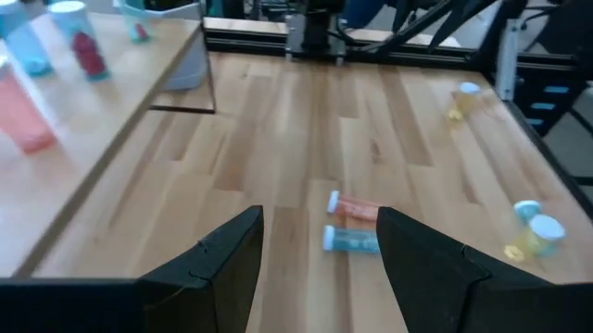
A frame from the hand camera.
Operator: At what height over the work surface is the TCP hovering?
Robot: 20.7 cm
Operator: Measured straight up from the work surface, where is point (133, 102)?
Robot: 14.4 cm
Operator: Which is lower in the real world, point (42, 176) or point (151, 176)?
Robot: Point (151, 176)
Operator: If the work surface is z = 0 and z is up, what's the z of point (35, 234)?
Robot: 14.6 cm
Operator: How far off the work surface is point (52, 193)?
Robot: 14.5 cm
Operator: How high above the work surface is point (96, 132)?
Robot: 14.5 cm
